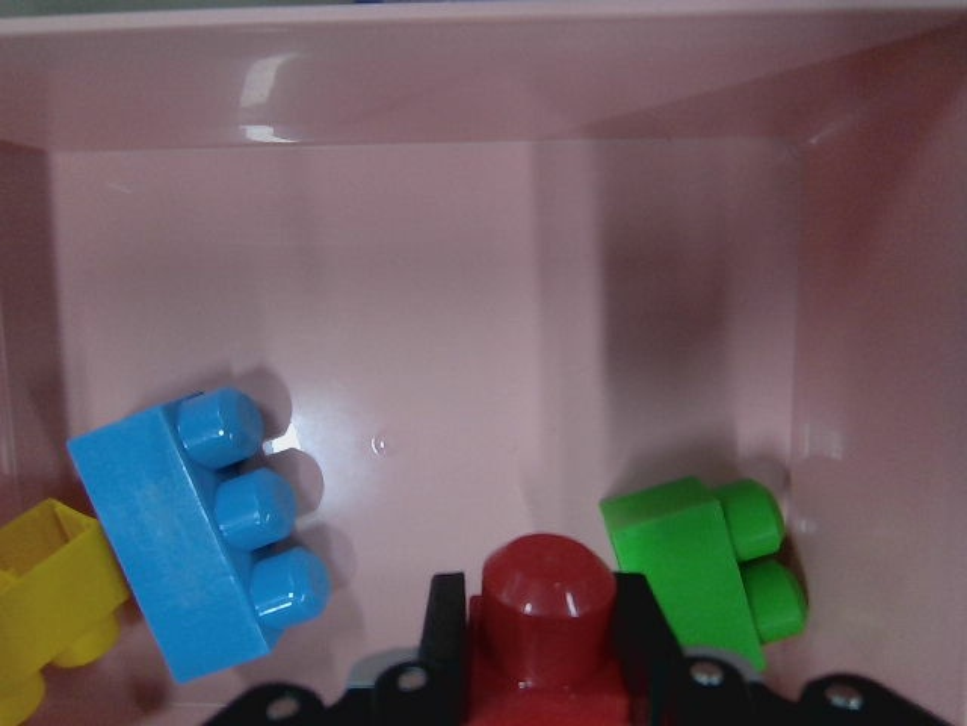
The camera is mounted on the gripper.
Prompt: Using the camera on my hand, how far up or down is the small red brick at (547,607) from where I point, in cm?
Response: up: 1.8cm

